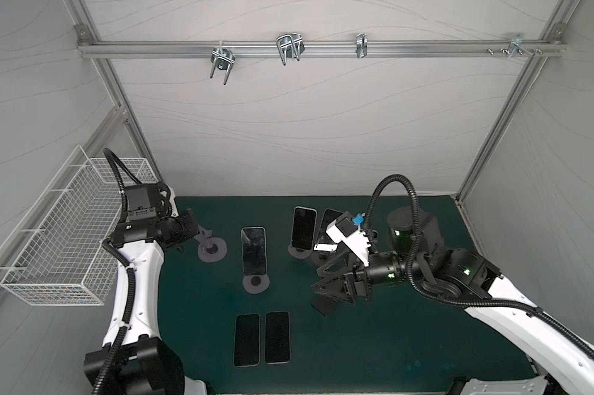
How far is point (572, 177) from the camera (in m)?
0.768
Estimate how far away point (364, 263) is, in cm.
52.3
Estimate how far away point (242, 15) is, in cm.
78.7
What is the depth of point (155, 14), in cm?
78.6
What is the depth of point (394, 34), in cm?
81.1
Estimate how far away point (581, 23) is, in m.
0.775
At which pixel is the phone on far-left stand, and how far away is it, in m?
(254, 244), 0.935 m
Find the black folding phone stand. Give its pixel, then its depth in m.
(326, 305), 0.934 m
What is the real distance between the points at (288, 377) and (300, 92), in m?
0.818
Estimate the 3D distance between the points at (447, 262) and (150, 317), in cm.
45.2
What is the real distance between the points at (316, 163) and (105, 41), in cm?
70.9
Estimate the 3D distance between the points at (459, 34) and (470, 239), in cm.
66.4
